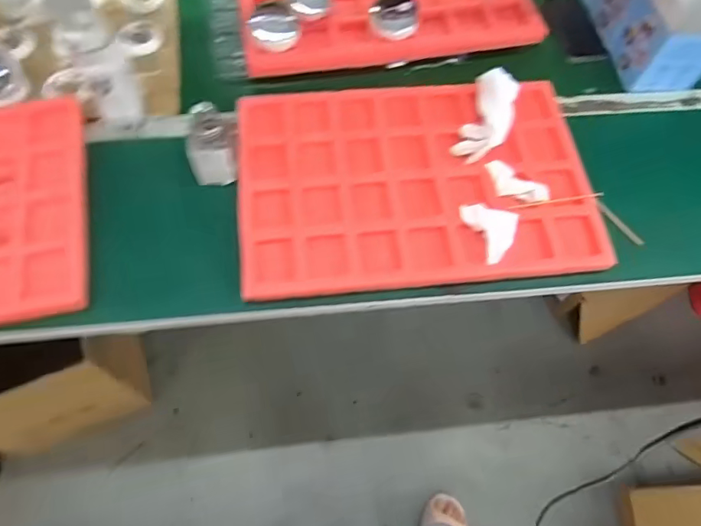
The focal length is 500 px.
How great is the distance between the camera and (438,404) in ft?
4.357

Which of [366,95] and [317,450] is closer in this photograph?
[366,95]

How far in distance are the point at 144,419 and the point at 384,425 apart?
598 mm

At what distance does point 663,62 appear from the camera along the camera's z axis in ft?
2.680

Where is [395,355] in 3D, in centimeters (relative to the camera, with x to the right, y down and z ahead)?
(11.9, 24.7, 133.4)

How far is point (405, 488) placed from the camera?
128.8 centimetres

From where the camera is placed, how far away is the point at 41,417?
1062 millimetres

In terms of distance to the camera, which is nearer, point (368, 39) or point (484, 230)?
point (484, 230)

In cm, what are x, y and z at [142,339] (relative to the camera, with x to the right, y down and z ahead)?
(-50.4, 18.5, 122.0)

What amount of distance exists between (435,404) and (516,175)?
0.769 meters

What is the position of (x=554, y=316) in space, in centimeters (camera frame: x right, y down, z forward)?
(57.4, 15.2, 141.5)

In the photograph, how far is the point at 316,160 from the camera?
727 mm

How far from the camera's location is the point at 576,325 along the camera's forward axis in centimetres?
137.4

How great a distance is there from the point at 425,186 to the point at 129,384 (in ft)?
2.829

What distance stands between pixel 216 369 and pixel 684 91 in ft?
3.758

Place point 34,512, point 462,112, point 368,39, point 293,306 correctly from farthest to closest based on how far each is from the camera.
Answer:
point 34,512 → point 368,39 → point 462,112 → point 293,306

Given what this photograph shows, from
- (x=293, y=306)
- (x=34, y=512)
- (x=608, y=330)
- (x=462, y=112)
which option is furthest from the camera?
(x=608, y=330)

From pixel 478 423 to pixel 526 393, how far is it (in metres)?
0.178

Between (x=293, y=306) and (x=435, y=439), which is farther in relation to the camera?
(x=435, y=439)

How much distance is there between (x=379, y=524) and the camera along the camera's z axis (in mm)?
1251

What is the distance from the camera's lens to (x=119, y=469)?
1204mm

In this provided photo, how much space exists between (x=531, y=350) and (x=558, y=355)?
7.8 centimetres

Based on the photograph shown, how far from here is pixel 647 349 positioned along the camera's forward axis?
1.367 m
